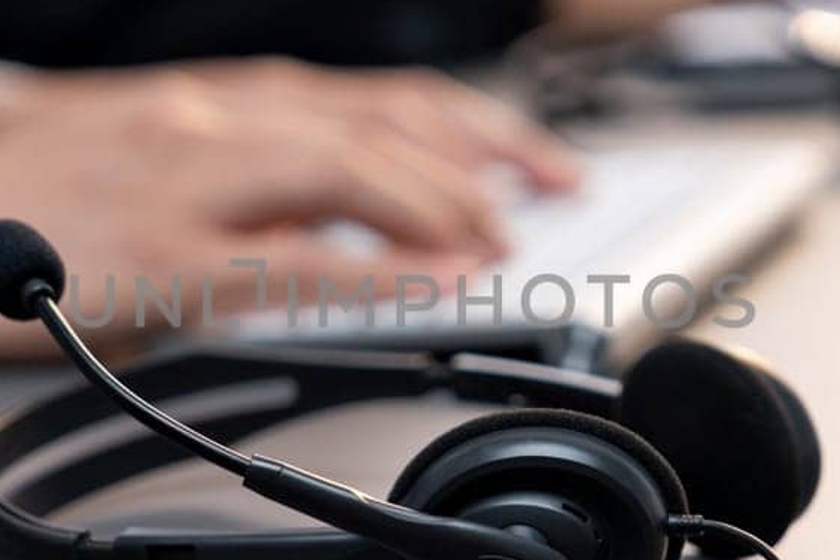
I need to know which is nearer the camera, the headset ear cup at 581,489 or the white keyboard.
headset ear cup
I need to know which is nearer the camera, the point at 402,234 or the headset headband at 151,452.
headset headband at 151,452
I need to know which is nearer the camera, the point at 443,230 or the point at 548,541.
point at 548,541
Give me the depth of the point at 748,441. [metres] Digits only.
0.626
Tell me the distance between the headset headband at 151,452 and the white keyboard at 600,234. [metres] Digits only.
0.242
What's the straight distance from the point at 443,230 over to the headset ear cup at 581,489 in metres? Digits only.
0.299
